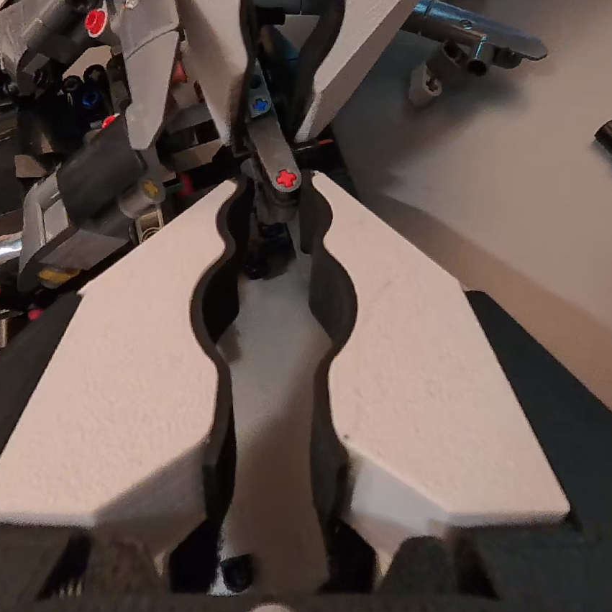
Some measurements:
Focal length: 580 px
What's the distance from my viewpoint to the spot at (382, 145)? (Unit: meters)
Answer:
Close to 0.19 meters.
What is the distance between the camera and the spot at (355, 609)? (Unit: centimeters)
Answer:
Its depth is about 6 centimeters.
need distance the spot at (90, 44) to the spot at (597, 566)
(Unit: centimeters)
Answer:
Estimated: 15 centimeters.
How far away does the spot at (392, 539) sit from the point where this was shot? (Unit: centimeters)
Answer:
I'd say 7 centimeters.
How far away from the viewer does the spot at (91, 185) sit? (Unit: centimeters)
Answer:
The spot at (91, 185) sits about 12 centimeters away.
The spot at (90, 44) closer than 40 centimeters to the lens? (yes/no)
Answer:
yes
